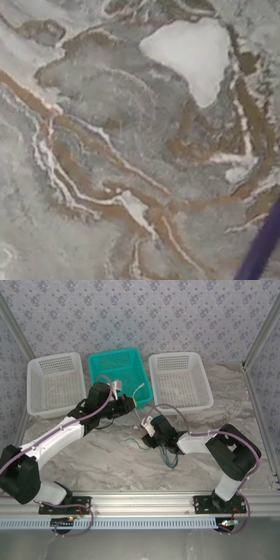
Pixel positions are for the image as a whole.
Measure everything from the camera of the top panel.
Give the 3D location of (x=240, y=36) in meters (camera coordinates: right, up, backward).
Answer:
(0.023, 0.023, -0.127)

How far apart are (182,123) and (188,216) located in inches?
0.80

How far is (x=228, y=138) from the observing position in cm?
11.9

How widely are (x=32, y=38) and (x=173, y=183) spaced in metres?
0.05

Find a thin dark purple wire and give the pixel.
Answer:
[269,234]

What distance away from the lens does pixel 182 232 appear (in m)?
0.11

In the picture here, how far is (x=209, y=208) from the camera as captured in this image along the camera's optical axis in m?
0.11

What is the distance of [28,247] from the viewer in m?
0.12

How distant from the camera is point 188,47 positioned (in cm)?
12.7

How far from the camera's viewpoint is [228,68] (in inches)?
4.91

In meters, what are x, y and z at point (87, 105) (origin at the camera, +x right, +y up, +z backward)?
(-0.011, 0.007, -0.124)

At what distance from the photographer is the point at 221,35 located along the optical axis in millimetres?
128

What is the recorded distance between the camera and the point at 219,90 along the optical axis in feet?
0.40

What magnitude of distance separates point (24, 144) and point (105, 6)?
0.120ft

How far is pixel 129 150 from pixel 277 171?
0.03m
